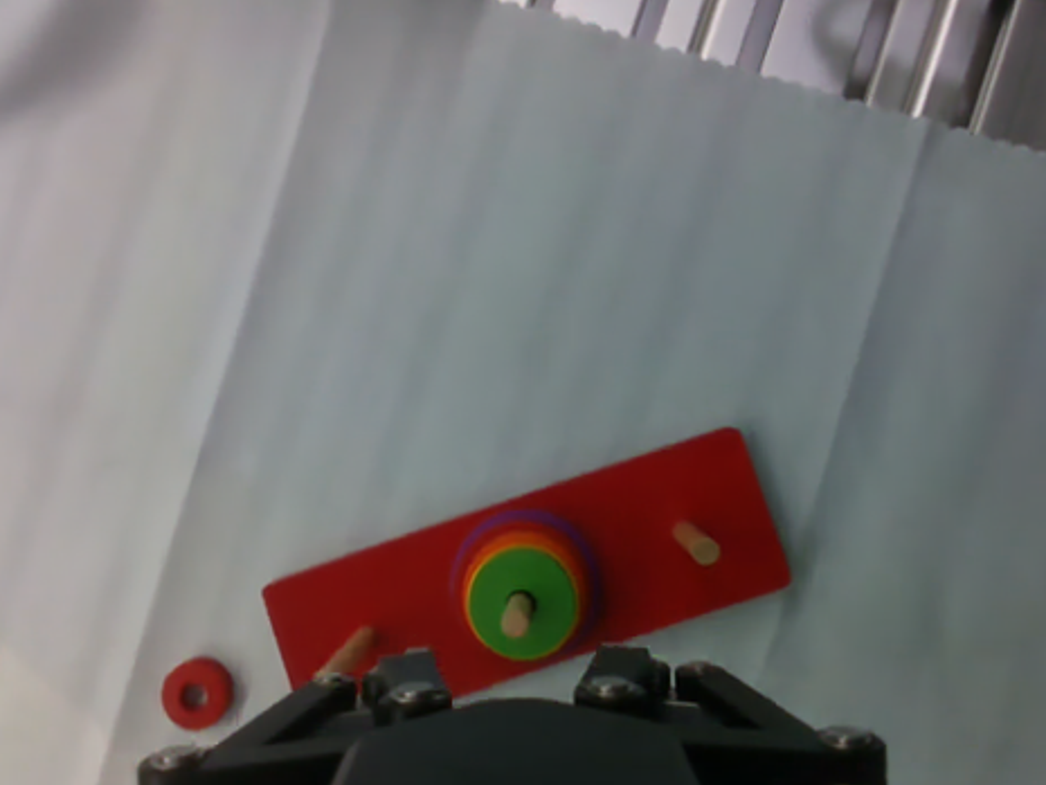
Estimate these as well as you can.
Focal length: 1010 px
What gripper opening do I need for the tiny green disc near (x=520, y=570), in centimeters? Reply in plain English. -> In reality, the tiny green disc near (x=520, y=570) is 3.4 cm wide.
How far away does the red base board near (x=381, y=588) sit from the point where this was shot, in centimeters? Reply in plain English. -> The distance from the camera to the red base board near (x=381, y=588) is 35.8 cm.
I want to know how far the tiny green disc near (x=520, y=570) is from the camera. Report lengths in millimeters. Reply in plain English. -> The tiny green disc near (x=520, y=570) is at a depth of 324 mm.
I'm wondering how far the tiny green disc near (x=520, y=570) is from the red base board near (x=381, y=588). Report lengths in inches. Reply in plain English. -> The red base board near (x=381, y=588) and the tiny green disc near (x=520, y=570) sit about 2.4 in from each other.
